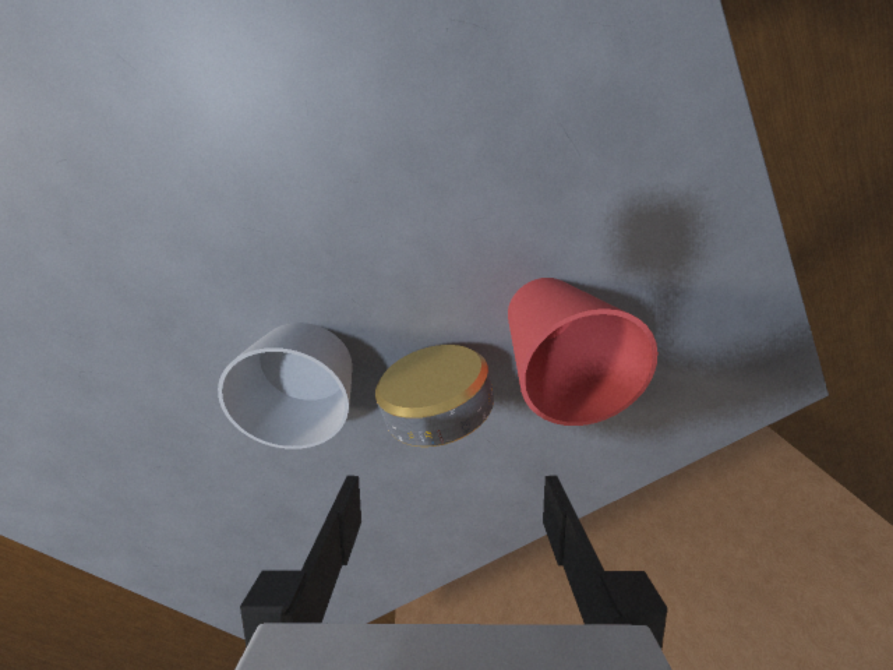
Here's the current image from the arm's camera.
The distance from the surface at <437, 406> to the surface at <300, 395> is 5.8 inches.
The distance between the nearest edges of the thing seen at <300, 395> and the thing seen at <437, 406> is 0.8 inches.
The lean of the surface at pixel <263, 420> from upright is 6 deg.
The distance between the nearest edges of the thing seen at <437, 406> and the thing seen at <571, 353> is 0.8 inches.
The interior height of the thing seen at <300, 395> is 1.9 inches.
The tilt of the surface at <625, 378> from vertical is 8 deg.
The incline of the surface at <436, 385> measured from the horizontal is 90 deg.
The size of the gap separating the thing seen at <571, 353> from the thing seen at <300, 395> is 4.7 inches.
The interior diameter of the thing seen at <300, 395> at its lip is 3.3 inches.
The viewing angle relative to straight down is 27 deg.
